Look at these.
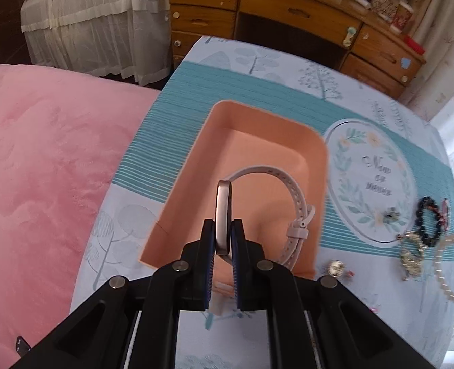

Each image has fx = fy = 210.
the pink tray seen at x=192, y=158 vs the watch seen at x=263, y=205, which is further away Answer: watch
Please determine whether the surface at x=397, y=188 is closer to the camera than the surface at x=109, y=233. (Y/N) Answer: N
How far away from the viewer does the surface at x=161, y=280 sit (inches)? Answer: 2.7
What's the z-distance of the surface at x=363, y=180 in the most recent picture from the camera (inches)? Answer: 9.8
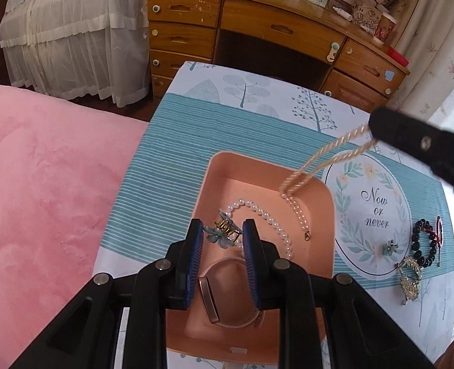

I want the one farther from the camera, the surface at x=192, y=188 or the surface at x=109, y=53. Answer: surface at x=109, y=53
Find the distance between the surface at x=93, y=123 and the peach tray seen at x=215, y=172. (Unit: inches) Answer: 14.4
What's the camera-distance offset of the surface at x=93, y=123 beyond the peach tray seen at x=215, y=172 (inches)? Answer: 7.3
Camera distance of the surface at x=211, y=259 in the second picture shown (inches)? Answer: 7.4
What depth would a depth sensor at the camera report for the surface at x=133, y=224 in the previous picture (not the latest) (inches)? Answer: 8.0
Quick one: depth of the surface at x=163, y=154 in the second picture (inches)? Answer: 9.2
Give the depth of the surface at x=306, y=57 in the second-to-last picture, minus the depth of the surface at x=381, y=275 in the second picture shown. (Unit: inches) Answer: 21.9
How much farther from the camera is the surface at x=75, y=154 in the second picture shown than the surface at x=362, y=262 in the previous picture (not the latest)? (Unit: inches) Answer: 5.4
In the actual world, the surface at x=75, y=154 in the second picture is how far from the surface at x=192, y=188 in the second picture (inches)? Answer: 12.1
